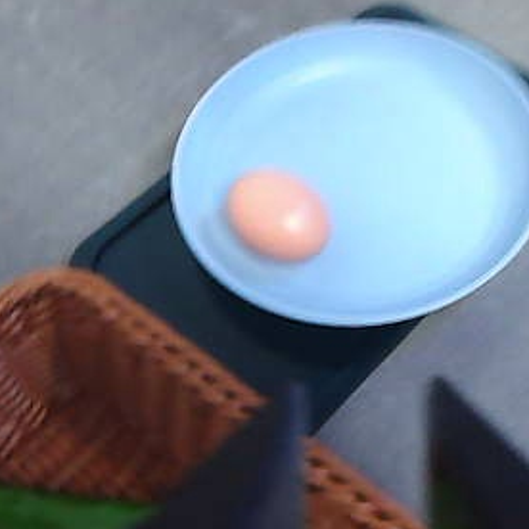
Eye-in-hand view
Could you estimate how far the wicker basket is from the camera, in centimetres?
41.2cm

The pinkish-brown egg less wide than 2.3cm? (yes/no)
no

